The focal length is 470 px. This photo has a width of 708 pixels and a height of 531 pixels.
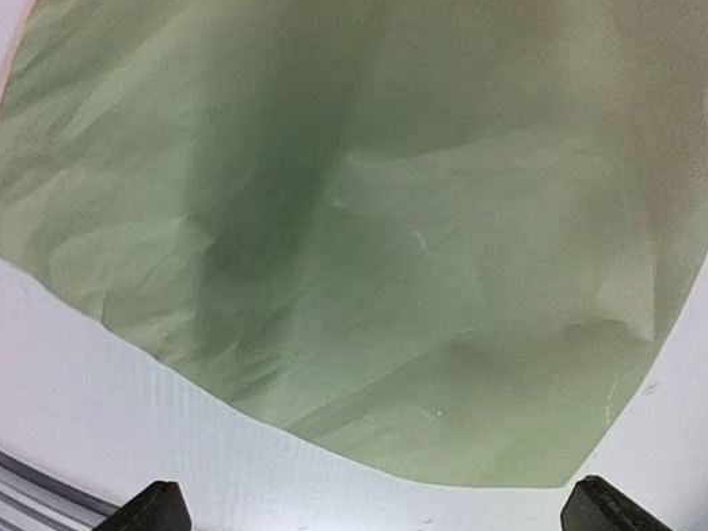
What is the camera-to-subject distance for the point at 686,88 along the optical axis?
0.121m

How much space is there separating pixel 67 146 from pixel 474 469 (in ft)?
0.643

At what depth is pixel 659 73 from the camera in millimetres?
121

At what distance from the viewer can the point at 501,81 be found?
0.128 meters

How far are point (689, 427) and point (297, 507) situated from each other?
0.568 ft

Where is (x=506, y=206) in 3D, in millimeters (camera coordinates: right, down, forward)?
(47, -18, 139)

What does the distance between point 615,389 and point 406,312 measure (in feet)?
0.286

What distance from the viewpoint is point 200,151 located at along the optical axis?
0.464 ft

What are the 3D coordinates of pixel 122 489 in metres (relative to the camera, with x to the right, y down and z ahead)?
(-0.113, 0.107, 0.189)

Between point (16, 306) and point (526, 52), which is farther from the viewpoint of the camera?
point (16, 306)

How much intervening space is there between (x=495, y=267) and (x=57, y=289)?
0.163 m

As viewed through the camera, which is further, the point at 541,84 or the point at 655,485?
the point at 655,485

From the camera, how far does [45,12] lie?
0.130m

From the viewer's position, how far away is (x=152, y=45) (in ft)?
0.435

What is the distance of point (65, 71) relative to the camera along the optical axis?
0.447 ft

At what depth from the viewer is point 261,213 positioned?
145 millimetres

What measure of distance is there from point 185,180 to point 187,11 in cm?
5.6

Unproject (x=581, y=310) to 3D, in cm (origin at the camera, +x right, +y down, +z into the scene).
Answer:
(7.7, 1.5, 14.6)

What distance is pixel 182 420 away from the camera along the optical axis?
172 millimetres

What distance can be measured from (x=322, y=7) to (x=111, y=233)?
0.104 metres

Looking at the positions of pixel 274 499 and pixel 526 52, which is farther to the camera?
pixel 274 499
